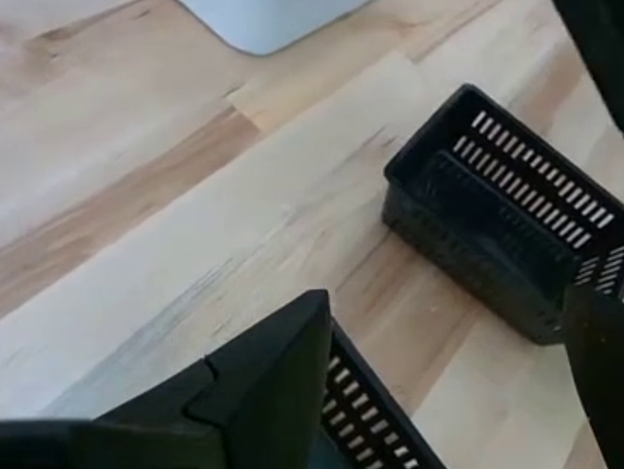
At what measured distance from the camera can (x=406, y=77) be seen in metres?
0.426

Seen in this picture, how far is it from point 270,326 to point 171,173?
256mm

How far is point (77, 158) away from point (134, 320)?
0.322 feet

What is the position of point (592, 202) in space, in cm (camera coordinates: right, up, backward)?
(19.0, 2.1, -35.2)

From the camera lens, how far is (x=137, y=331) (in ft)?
0.929

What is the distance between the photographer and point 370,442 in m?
0.261

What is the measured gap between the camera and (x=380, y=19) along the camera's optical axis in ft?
1.486

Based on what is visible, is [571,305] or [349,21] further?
[349,21]

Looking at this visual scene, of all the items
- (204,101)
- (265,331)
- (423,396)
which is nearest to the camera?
(265,331)

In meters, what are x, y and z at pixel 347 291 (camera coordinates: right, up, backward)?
(0.022, -0.033, -0.323)

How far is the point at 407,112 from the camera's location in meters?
0.409

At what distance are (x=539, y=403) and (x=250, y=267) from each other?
18.9cm

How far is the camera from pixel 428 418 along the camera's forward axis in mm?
298

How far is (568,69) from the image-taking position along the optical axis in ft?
1.645

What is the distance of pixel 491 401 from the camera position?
0.312 meters

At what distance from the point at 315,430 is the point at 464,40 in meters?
0.450

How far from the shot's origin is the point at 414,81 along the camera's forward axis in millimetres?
427

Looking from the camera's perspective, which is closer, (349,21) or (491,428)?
(491,428)

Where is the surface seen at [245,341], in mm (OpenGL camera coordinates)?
(-9, -16, -84)

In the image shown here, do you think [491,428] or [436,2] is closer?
[491,428]

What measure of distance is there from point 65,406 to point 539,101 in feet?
1.356

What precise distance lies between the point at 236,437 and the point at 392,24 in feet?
1.454

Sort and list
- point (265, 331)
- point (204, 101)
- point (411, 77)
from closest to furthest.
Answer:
point (265, 331), point (204, 101), point (411, 77)
